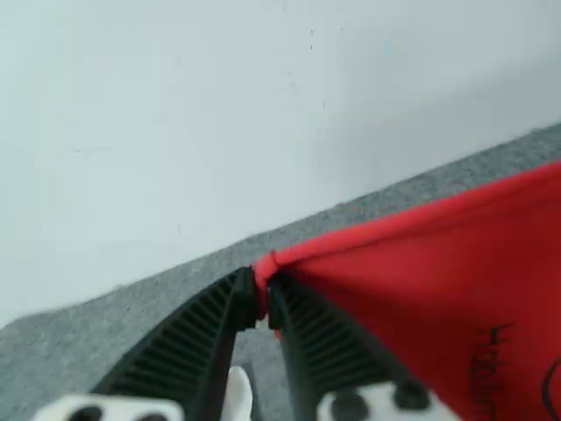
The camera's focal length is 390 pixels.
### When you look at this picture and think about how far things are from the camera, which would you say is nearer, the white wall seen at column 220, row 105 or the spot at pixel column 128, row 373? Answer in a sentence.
The closer one is the spot at pixel column 128, row 373.

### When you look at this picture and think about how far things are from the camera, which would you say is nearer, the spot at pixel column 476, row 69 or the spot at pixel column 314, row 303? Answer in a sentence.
The closer one is the spot at pixel column 314, row 303.

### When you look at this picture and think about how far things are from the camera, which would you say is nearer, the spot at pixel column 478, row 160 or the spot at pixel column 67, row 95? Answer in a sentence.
The closer one is the spot at pixel column 67, row 95.

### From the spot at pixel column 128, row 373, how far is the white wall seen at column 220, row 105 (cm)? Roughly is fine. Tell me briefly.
Roughly 30 centimetres in a straight line.

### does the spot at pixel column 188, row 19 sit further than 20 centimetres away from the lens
yes

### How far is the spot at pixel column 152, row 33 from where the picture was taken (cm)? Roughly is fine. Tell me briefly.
30 centimetres.

